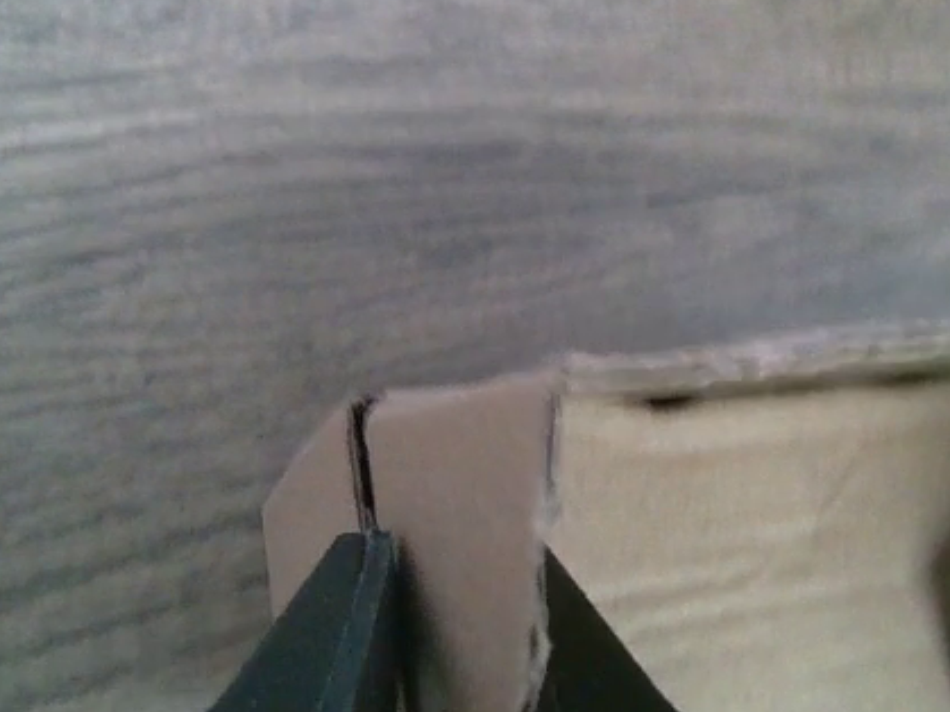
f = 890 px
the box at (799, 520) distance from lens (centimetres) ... 13.2
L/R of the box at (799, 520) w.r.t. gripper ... right
